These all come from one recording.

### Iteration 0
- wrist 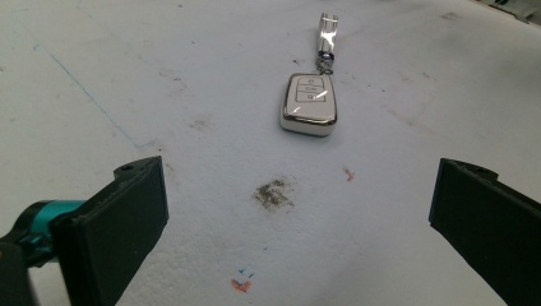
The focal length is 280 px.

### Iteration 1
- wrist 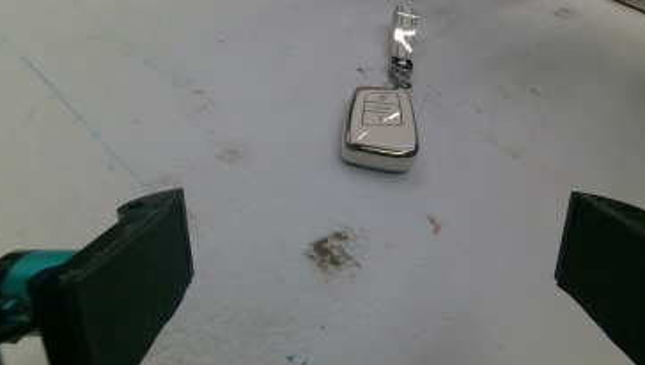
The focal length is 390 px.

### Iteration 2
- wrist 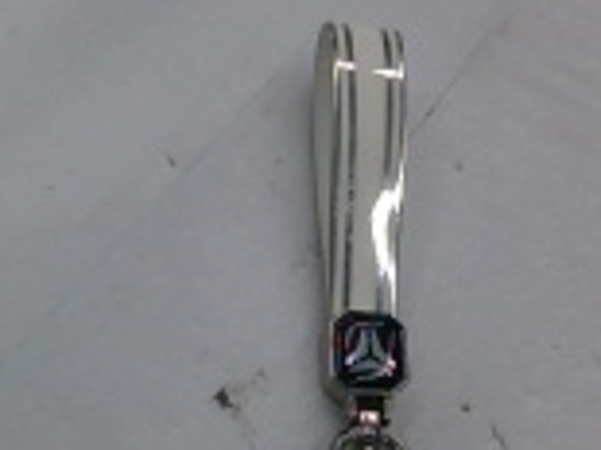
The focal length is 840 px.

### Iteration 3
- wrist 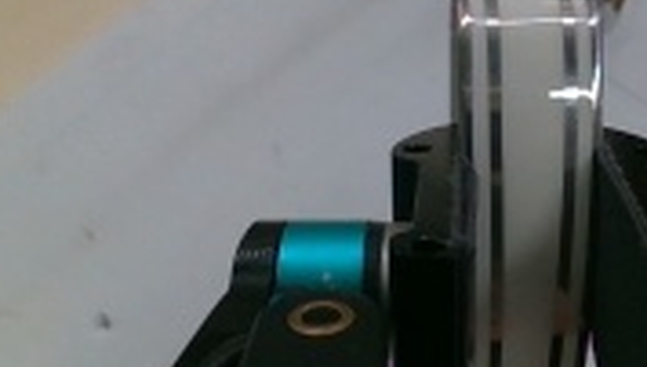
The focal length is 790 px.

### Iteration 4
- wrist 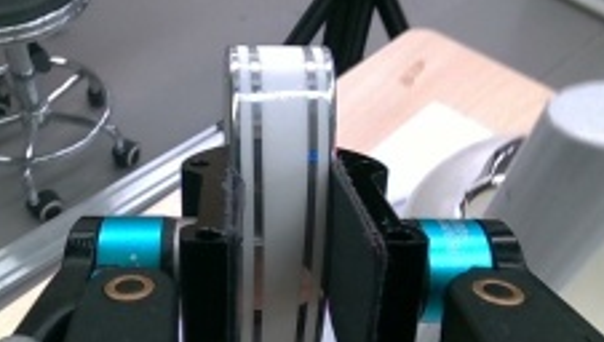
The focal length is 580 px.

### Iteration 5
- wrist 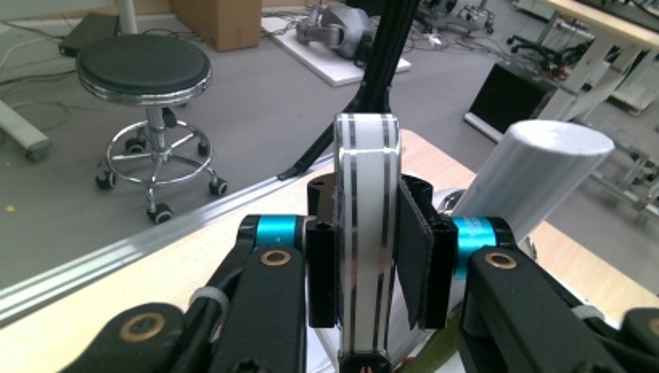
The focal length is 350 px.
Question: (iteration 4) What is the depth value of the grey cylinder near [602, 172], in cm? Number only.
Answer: 9.1

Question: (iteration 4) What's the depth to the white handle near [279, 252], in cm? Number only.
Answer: 8.6

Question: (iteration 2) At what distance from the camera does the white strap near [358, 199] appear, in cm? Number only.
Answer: 18.3

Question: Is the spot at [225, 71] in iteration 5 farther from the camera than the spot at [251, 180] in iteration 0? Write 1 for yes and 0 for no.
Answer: 1

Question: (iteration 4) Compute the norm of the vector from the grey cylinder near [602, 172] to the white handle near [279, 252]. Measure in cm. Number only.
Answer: 4.9

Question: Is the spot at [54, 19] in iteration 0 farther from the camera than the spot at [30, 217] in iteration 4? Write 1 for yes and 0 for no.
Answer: 0

